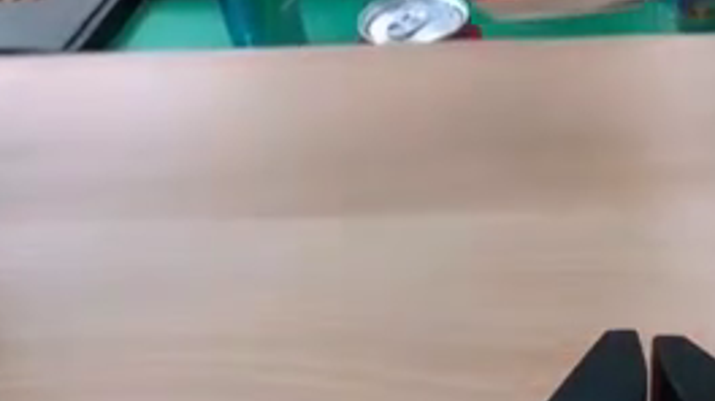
Prompt: Tell me the distance from the viewpoint to the spot at pixel <123, 90>.
Response: 14.9 inches

Prompt: The spot at pixel <25, 12> and the spot at pixel <640, 77>: which of them is farther from the lens?
Response: the spot at pixel <25, 12>

Prompt: Please determine how far apart the spot at pixel <25, 12> and the spot at pixel <442, 115> are.
Response: 104.1 inches

Prompt: How much is the distance from the spot at pixel <640, 77> to the spot at pixel <123, 90>?
Response: 8.0 inches

Prompt: Looking at this photo, is the spot at pixel <442, 115> farther from the camera than the spot at pixel <467, 212>? Yes or no?
Response: yes

